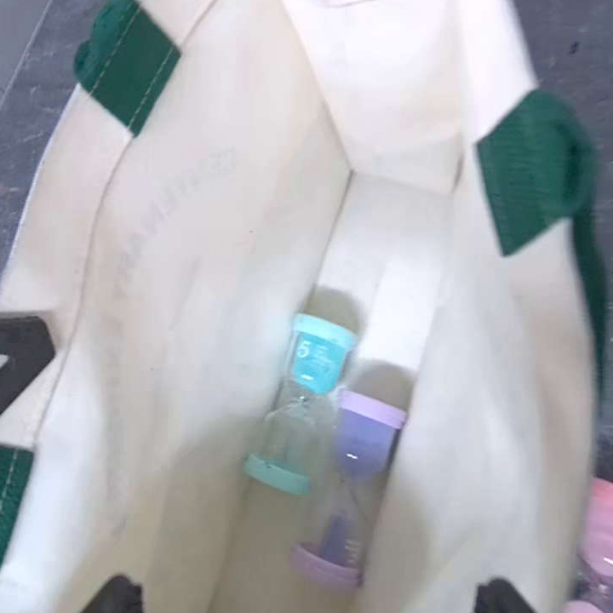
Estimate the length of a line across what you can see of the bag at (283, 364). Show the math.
Real size ≈ 19.6 cm
Edges: (0, 284), (592, 453)
Size in the image = √((592 − 0)² + (453 − 284)²) = 616 px
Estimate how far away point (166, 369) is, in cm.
28.1
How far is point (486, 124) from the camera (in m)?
0.18
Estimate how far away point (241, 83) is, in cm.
25.9
